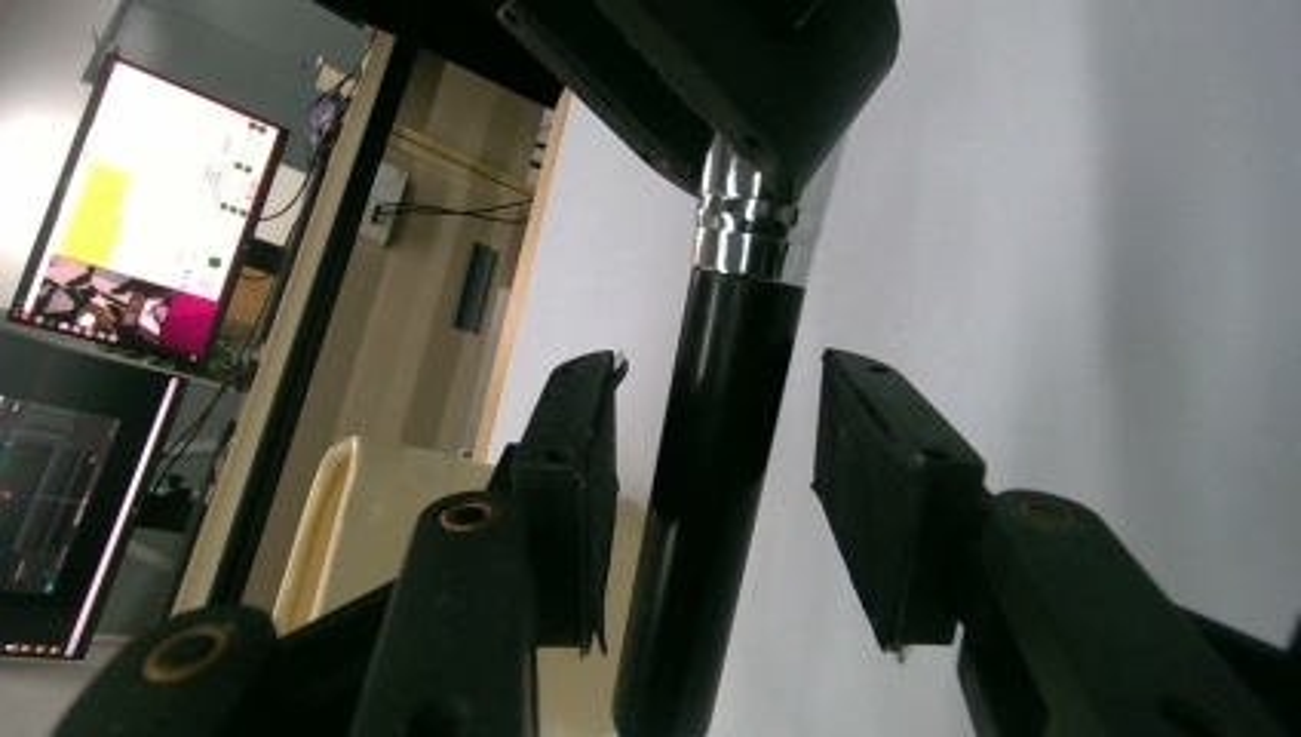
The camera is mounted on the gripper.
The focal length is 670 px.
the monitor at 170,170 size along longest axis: 0.59m.
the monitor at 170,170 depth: 1.47m.
